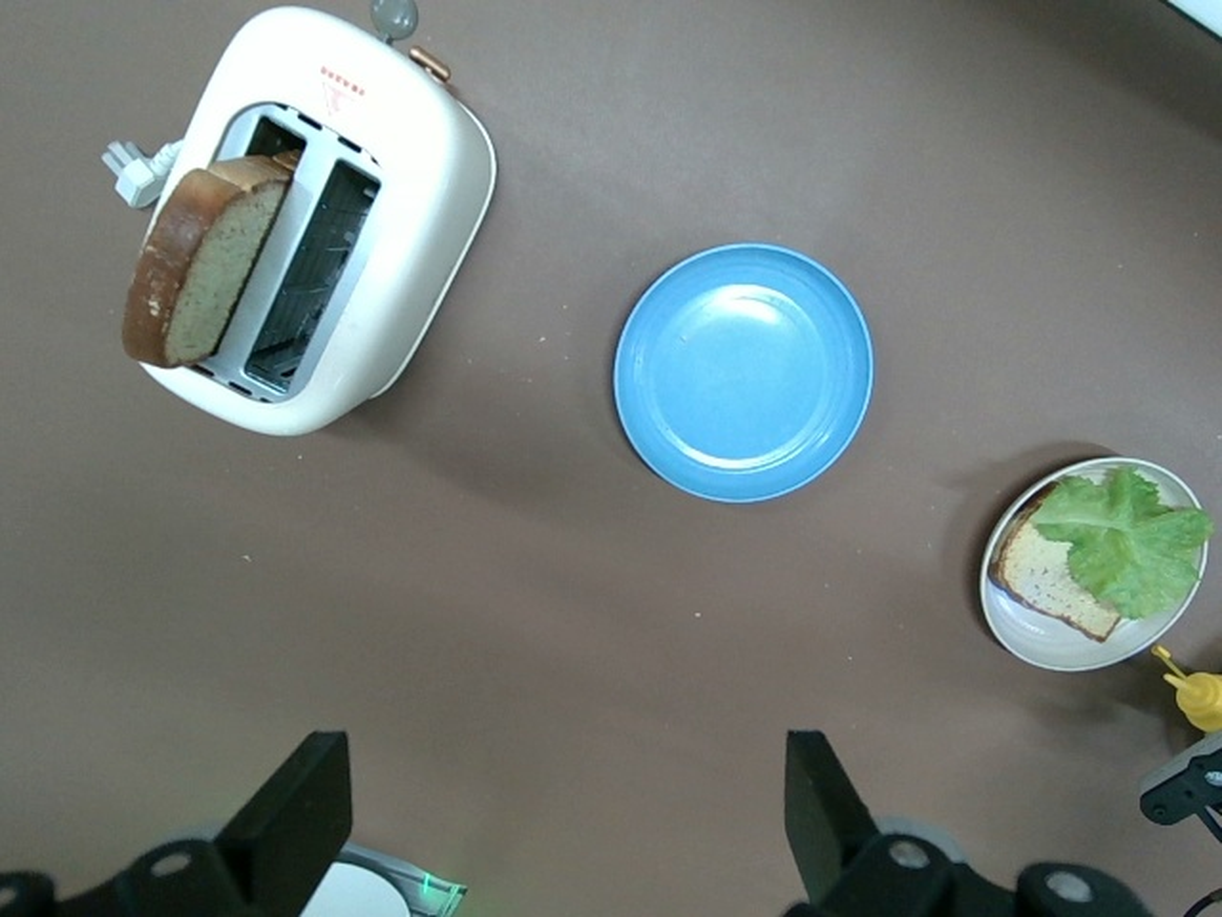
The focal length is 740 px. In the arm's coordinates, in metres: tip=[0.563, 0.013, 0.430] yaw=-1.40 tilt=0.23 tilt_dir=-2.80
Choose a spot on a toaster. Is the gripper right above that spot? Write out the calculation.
Toaster: at (375, 228)
Where the gripper would land: (580, 373)
Gap right in the image ≈ -0.105 m
Gap up in the image ≈ 0.111 m
Image right, in the arm's axes = (cos(yaw), sin(yaw)) = (cos(-1.40), sin(-1.40)) = (0.170, -0.985)
Image up, in the arm's axes = (-sin(yaw), cos(yaw)) = (0.985, 0.170)
Move = gap right × image right + gap up × image up = -0.105 × (0.170, -0.985) + 0.111 × (0.985, 0.170) = (0.091, 0.122) m
Goal = tip + move = (0.563, 0.013) + (0.091, 0.122) = (0.654, 0.135) m
Length of the move = √(0.091² + 0.122²) = 0.152 m
Lined up (within 0.02 m)? 0.152 ≥ 0.02, so no
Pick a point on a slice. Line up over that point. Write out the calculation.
Slice: at (205, 239)
Where the gripper would land: (580, 373)
Gap right in the image ≈ -0.161 m
Gap up in the image ≈ 0.108 m
Image right, in the arm's axes = (cos(yaw), sin(yaw)) = (cos(-1.40), sin(-1.40)) = (0.170, -0.985)
Image up, in the arm's axes = (-sin(yaw), cos(yaw)) = (0.985, 0.170)
Move = gap right × image right + gap up × image up = -0.161 × (0.170, -0.985) + 0.108 × (0.985, 0.170) = (0.079, 0.177) m
Goal = tip + move = (0.563, 0.013) + (0.079, 0.177) = (0.642, 0.190) m
Length of the move = √(0.079² + 0.177²) = 0.194 m
Lined up already (within 0.02 m)? 0.194 ≥ 0.02, so no
